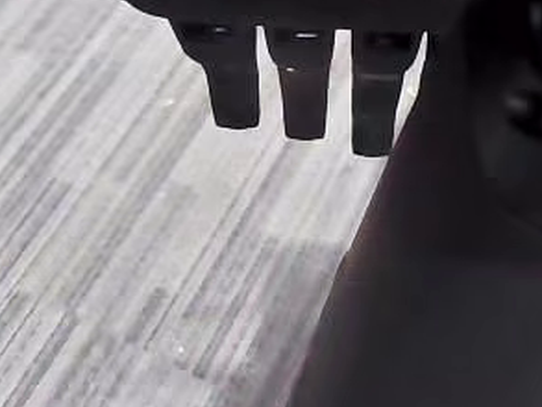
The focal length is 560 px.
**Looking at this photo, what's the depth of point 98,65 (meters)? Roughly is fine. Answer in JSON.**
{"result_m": 0.66}

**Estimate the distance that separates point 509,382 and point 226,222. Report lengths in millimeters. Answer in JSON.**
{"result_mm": 569}

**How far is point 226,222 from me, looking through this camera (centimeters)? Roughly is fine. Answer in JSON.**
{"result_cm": 63}

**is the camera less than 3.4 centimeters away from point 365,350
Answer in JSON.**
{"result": false}

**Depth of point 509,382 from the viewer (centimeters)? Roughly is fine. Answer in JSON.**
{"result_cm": 6}

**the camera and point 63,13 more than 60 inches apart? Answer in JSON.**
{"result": false}

